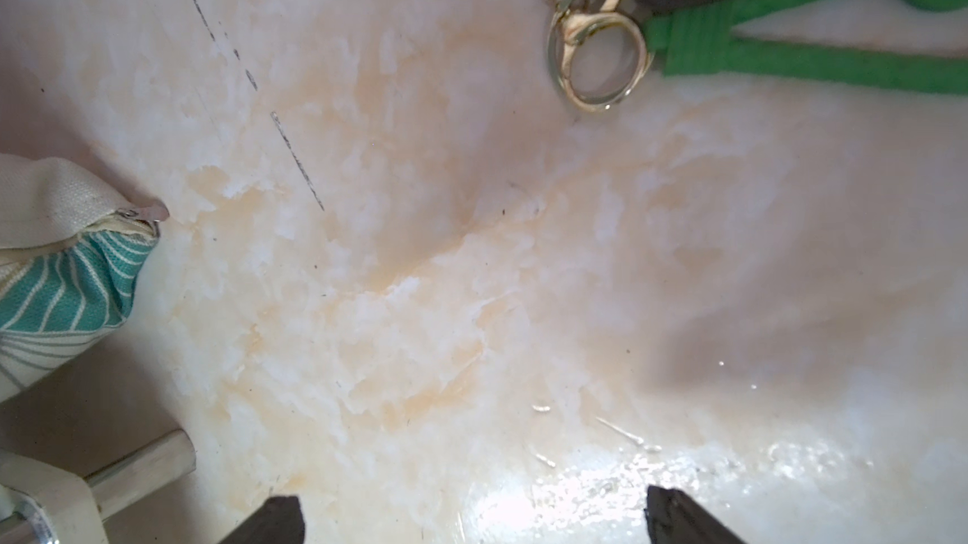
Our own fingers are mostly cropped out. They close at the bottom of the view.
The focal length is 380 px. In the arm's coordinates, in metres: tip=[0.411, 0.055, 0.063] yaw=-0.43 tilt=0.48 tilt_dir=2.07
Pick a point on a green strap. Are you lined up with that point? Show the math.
Green strap: pixel (700, 41)
Spot straight below the gripper: (528, 427)
Offset right in the image ≈ 0.044 m
Offset up in the image ≈ 0.111 m
Image right, in the arm's axes = (cos(yaw), sin(yaw)) = (cos(-0.43), sin(-0.43)) = (0.909, -0.417)
Image up, in the arm's axes = (-sin(yaw), cos(yaw)) = (0.417, 0.909)
Move = offset right × image right + offset up × image up = 0.044 × (0.909, -0.417) + 0.111 × (0.417, 0.909) = (0.086, 0.083) m
Target = tip + move = (0.411, 0.055) + (0.086, 0.083) = (0.497, 0.138) m
Length of the move = √(0.086² + 0.083²) = 0.120 m
Lined up (within 0.02 m)? 0.120 ≥ 0.02, so no
